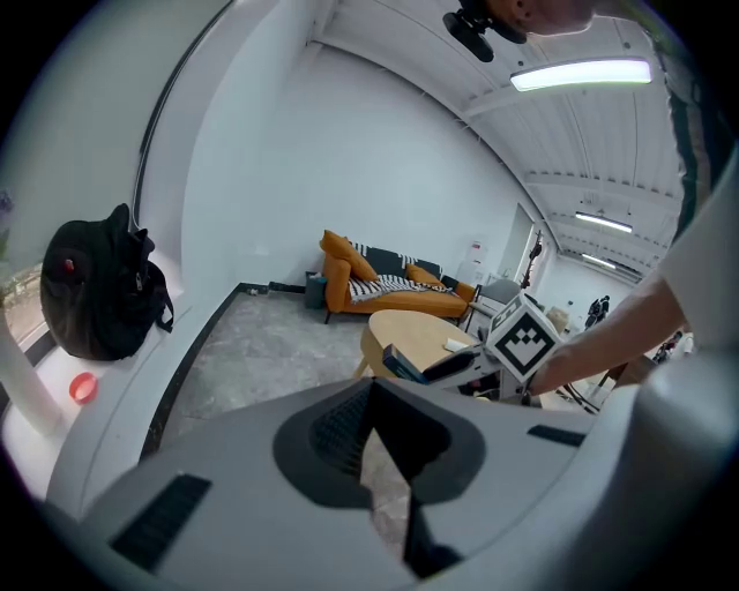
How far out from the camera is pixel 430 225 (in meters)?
2.08

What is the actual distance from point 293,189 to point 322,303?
1094mm

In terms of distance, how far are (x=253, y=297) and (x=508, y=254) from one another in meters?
4.33

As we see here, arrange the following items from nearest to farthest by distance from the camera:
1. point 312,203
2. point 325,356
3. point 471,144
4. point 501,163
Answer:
point 325,356, point 312,203, point 471,144, point 501,163

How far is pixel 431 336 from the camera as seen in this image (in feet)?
2.19

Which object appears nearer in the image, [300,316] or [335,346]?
[335,346]

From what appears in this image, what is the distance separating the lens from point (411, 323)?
28.88 inches

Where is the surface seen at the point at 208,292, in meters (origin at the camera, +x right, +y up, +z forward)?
(-0.953, 0.009, 0.808)

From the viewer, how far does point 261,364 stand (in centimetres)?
81.4

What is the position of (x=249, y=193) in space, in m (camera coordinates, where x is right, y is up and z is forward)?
(-1.066, 0.894, 1.236)

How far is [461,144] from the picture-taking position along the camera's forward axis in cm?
177.7

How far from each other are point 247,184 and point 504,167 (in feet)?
12.14

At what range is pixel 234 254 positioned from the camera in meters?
1.20

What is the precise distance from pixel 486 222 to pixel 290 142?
2.91 m

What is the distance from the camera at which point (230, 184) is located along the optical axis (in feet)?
2.59

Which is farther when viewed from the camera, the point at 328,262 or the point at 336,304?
the point at 328,262

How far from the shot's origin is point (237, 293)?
1.38 m

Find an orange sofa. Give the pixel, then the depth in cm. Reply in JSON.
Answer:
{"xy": [404, 303], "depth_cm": 151.7}
